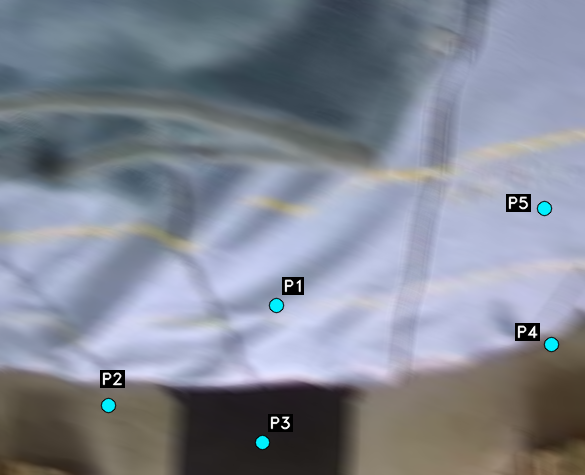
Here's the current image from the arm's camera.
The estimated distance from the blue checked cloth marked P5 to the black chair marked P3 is 1.039 m.
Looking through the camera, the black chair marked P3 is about 1.170 m away.
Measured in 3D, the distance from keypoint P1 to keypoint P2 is 1.090 m.
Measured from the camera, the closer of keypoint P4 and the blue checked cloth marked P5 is the blue checked cloth marked P5.
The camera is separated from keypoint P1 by 0.385 m.
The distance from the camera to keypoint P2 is 1.264 m.
